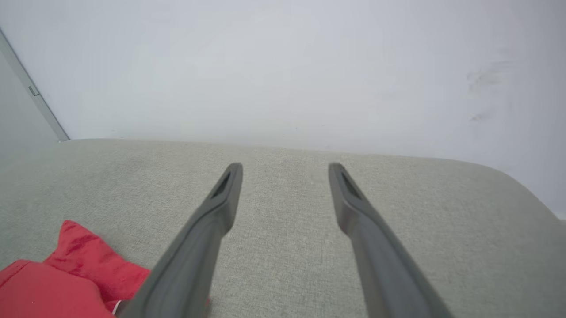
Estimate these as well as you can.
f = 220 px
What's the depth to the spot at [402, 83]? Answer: Roughly 49.6 cm.
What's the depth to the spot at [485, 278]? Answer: Roughly 20.9 cm.
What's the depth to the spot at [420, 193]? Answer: Roughly 31.3 cm.
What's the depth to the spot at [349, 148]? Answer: Roughly 61.2 cm.
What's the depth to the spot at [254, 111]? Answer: Roughly 61.5 cm.
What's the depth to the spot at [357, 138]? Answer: Roughly 59.1 cm.
